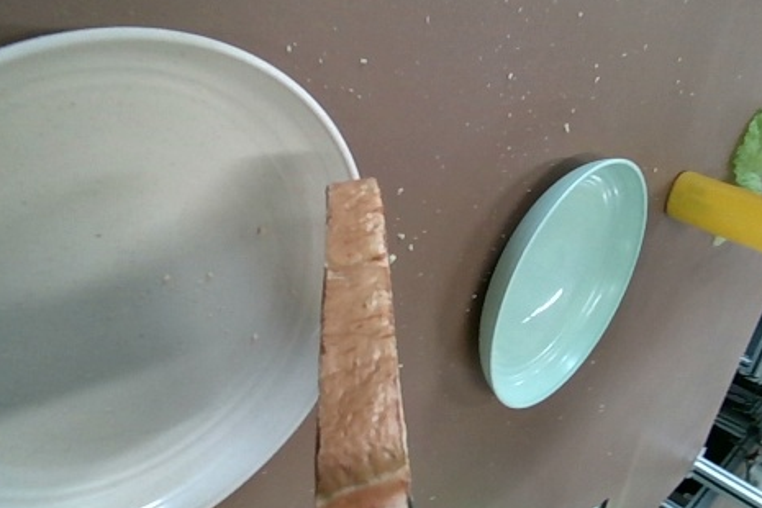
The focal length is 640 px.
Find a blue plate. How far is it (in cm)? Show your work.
Position in the image: (562, 272)
Opposite edges: (500, 400), (620, 159)
Apparent size = sqrt((620 - 500)**2 + (400 - 159)**2) = 269 px
Real size ~ 19.7 cm
Distance from the camera = focal length * real size / apparent size = 640 * 19.7 / 269 = 46.9 cm
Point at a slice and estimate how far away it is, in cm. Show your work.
Position in the image: (362, 453)
Opposite edges: (318, 423), (403, 423)
Apparent size = 403 - 318 = 85 px
Real size ~ 1.8 cm
Distance from the camera = focal length * real size / apparent size = 640 * 1.8 / 85 = 13.6 cm
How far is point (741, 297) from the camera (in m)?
1.108
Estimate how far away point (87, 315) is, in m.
0.223
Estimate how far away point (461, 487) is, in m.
0.539
